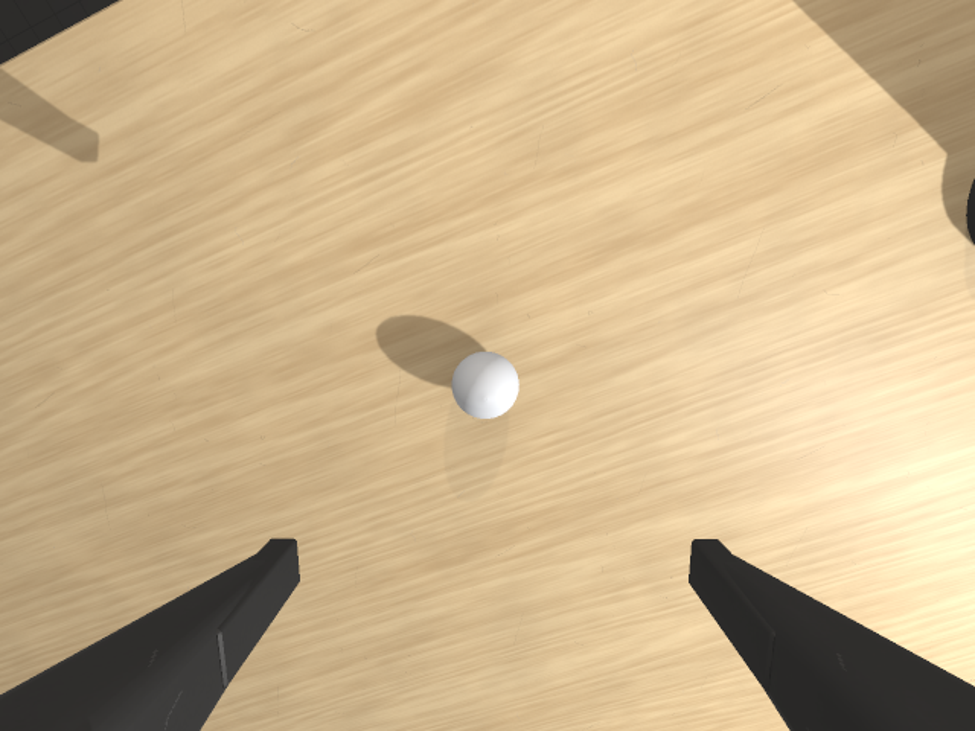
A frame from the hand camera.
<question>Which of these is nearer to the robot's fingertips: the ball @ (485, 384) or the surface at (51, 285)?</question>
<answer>Closer one's the ball @ (485, 384).</answer>
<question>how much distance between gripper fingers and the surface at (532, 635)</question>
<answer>That's about 28.8 cm.</answer>
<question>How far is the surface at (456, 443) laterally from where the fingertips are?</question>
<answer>Should be 2.5 cm left.</answer>
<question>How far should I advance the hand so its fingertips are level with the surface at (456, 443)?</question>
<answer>16.1 cm.</answer>
